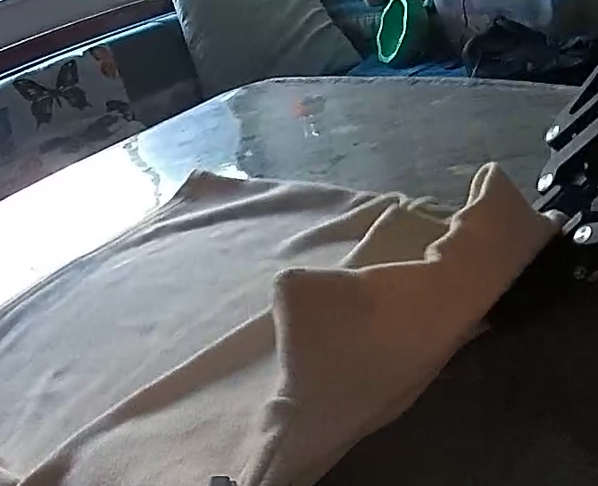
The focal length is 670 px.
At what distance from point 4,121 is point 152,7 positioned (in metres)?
1.127

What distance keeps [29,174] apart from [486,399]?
71.61 inches

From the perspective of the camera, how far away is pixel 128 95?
209.6cm

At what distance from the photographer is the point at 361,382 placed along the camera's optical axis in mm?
168

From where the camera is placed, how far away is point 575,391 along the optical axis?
220 mm

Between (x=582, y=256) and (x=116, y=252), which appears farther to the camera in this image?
(x=116, y=252)

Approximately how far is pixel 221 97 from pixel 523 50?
3.818 feet

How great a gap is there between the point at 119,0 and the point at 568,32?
76.59 inches

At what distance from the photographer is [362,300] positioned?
0.175 metres

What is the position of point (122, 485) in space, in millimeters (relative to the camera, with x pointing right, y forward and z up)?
(-54, 188, -74)

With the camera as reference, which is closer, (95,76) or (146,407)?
(146,407)

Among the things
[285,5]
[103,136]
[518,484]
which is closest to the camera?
[518,484]

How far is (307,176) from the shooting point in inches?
18.86

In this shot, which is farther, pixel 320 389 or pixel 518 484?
pixel 518 484

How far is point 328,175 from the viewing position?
0.473 meters

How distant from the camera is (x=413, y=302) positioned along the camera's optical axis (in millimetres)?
182

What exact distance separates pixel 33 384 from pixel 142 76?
198.4 centimetres

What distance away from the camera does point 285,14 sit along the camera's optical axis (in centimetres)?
233.3

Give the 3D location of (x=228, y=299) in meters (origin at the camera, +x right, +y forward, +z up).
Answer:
(-0.035, 0.325, -0.027)

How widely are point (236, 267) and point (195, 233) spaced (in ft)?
0.222

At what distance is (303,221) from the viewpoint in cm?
39.2

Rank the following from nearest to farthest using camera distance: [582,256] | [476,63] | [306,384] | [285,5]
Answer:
[306,384], [582,256], [476,63], [285,5]

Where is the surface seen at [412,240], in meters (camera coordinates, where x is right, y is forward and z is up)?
(0.049, 0.285, 0.002)
